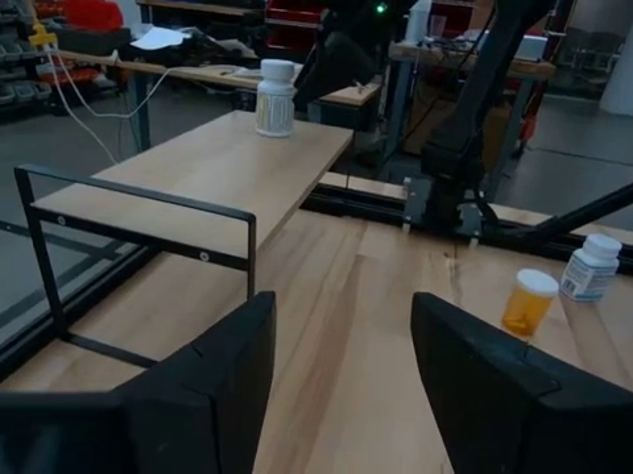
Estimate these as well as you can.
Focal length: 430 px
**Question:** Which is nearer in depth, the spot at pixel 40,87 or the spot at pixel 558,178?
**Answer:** the spot at pixel 558,178

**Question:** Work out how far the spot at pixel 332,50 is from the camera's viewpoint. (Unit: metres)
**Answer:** ~0.424 m

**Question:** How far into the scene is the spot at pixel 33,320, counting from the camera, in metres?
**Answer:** ~0.404 m

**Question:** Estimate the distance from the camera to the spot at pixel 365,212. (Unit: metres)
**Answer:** ~0.721 m

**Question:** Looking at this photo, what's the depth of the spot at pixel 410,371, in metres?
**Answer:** ~0.428 m

